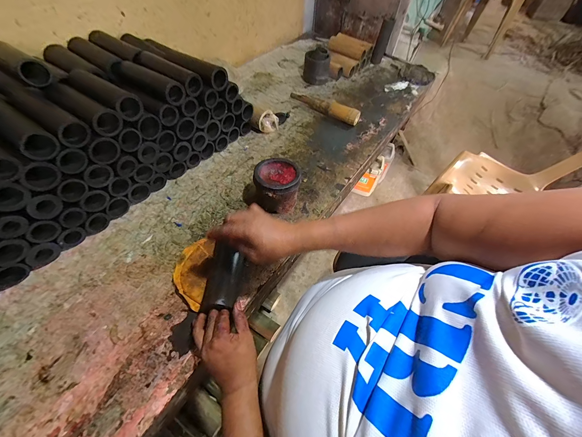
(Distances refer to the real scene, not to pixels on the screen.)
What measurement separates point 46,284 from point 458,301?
702 millimetres

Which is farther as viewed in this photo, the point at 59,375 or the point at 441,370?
the point at 59,375

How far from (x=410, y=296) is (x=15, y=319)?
0.673 m

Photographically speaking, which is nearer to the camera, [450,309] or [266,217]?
[450,309]

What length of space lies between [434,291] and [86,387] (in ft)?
1.740

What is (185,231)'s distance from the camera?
59.6 centimetres

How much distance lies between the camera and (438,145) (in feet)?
5.439

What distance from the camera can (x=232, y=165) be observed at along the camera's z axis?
0.748 meters

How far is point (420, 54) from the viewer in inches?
71.11

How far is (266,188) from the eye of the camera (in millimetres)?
570

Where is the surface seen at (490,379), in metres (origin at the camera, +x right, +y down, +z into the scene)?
(0.151, 0.122, 0.192)

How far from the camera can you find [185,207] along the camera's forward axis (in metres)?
0.641

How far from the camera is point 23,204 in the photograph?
17.66 inches

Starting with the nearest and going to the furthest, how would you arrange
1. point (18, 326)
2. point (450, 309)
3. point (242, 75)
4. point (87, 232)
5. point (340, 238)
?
point (450, 309) < point (340, 238) < point (18, 326) < point (87, 232) < point (242, 75)

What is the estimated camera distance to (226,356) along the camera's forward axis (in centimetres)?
38.4

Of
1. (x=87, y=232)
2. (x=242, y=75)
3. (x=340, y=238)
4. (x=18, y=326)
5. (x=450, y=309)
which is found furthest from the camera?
(x=242, y=75)

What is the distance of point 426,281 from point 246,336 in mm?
281

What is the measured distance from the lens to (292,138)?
851 mm

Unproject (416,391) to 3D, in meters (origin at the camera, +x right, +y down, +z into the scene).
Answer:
(0.109, 0.151, 0.220)

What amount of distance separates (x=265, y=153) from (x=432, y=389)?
27.53 inches

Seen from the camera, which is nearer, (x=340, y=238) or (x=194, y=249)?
(x=340, y=238)

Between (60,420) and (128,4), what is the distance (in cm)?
96.3

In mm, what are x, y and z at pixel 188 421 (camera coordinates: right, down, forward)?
(-303, 598, 745)
